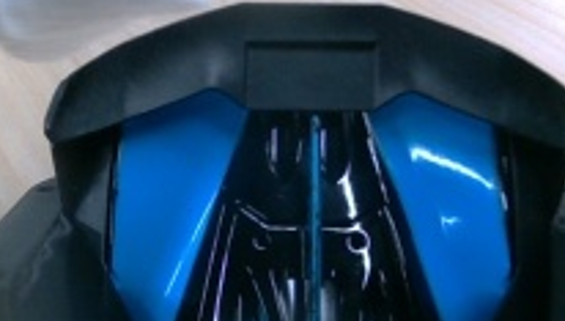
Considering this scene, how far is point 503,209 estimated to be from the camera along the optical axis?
0.250 feet

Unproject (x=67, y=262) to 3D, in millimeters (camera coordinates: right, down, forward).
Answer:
(-28, 13, 76)

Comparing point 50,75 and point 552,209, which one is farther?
point 50,75

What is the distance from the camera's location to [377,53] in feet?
0.241

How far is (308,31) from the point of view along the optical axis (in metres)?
0.073

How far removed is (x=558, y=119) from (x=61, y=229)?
0.211 ft

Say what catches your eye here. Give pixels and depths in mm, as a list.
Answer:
- car [314, 256]: 77 mm

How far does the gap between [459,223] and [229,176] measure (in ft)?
0.096

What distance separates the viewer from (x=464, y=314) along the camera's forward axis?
75 millimetres

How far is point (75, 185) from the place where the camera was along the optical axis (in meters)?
0.076

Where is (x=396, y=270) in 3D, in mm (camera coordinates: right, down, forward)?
(14, 14, 77)

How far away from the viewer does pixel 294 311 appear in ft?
0.252

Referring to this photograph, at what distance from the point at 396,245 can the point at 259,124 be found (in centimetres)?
2.3

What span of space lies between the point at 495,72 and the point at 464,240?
0.021 metres

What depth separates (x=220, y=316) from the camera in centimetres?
7.7

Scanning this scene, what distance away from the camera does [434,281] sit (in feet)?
0.245
